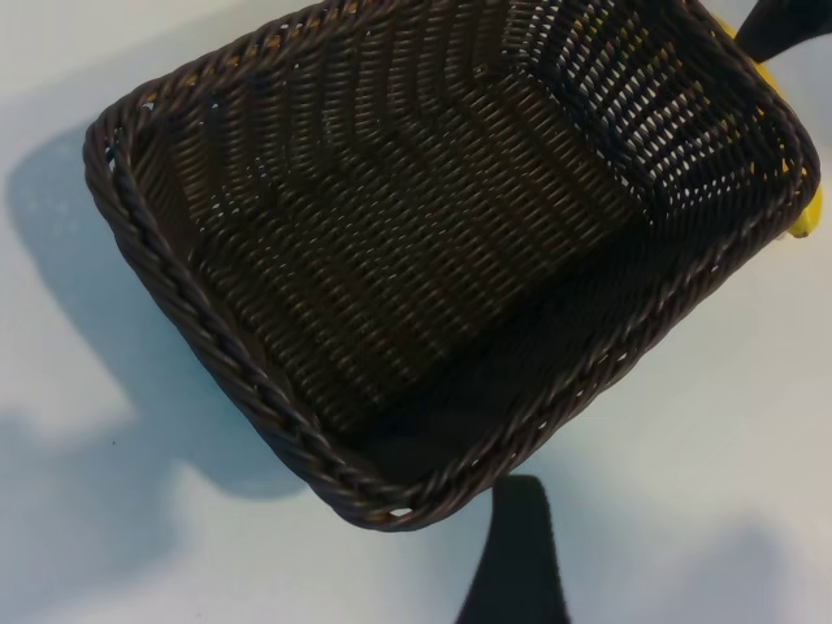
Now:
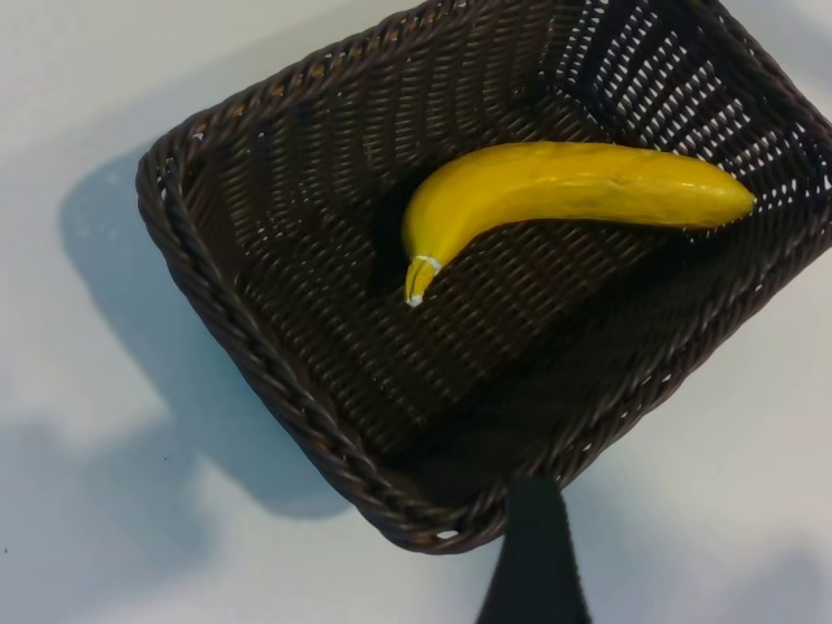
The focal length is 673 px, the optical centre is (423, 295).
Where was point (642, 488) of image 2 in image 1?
[599, 466]
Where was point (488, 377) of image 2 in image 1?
[447, 357]
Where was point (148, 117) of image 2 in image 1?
[100, 88]
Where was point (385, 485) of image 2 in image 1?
[339, 463]
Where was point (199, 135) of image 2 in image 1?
[149, 105]
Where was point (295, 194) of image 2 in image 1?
[252, 169]
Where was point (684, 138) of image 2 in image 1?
[645, 120]
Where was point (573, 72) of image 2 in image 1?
[537, 51]
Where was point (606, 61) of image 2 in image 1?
[569, 41]
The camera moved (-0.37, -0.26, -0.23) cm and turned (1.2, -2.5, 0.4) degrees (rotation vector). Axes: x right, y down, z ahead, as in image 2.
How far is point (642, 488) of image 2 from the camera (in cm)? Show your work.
Match in image 1: (599, 466)
Lens distortion: small
Corrected for the turn = (599, 466) rotated by (-1.2, 2.5, -0.4) degrees = (633, 482)
Shift in x = 633 - 642 = -9 px, too small to triangulate
Estimated depth ≈ 24.7 cm
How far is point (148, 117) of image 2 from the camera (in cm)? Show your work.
Match in image 1: (100, 88)
Lens distortion: small
Corrected for the turn = (100, 88) rotated by (-1.2, 2.5, -0.4) degrees = (136, 109)
Shift in x = 136 - 148 = -12 px
Pixels from centre = 136 - 423 = -287 px
Depth = (focal length * move right - pixels from centre * move ahead) / shift = (673 * (-0.37) - (-287) * (-0.23)) / (-12) = (-249.01 - 66.01) / (-12) = -315.02 / (-12) = 26.3 cm
